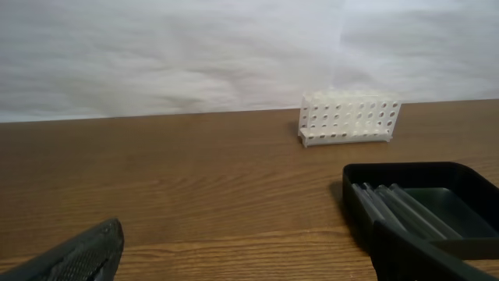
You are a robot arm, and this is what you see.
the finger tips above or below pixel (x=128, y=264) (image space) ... above
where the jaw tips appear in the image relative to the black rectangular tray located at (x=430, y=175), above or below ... below
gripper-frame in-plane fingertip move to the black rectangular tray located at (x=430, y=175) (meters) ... 0.257 to the right, 0.134 down
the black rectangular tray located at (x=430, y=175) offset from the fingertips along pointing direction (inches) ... 9.9
